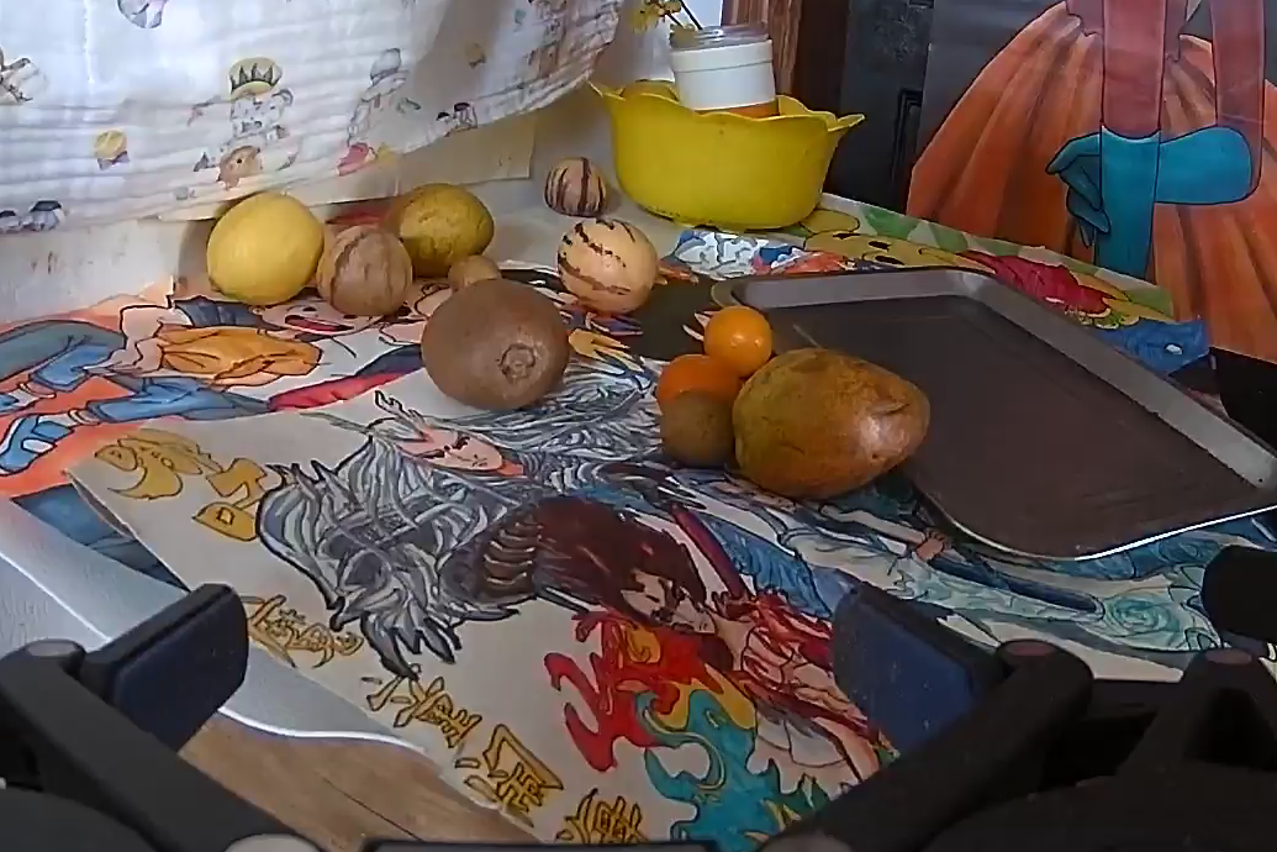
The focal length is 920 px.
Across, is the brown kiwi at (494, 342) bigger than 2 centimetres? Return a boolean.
True
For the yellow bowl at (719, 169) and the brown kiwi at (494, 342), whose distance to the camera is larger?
The yellow bowl
